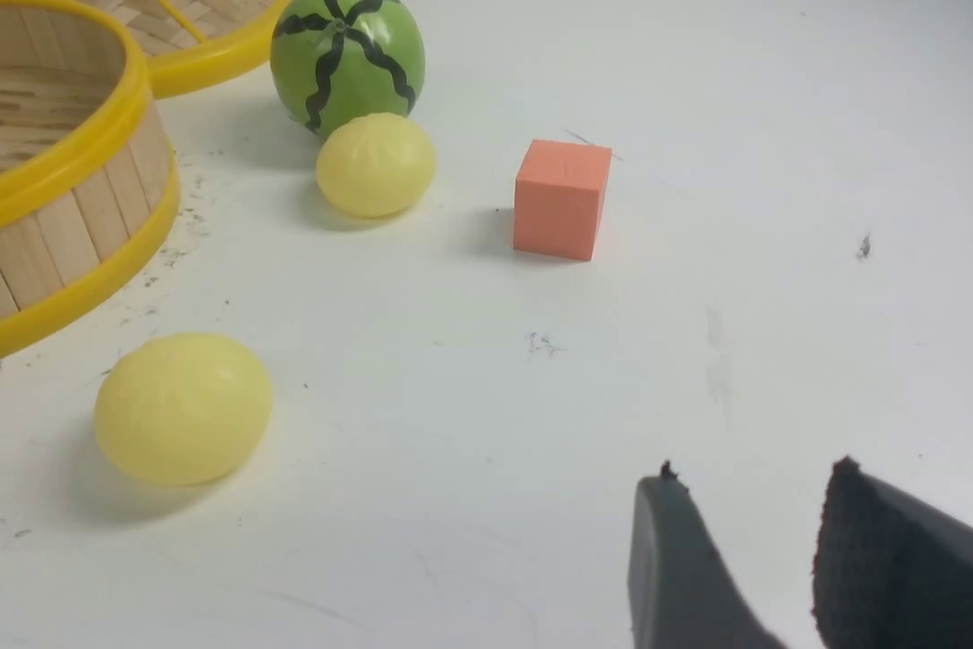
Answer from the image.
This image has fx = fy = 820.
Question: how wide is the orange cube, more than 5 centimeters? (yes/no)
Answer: no

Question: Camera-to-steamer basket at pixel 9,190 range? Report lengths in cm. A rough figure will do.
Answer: 29 centimeters

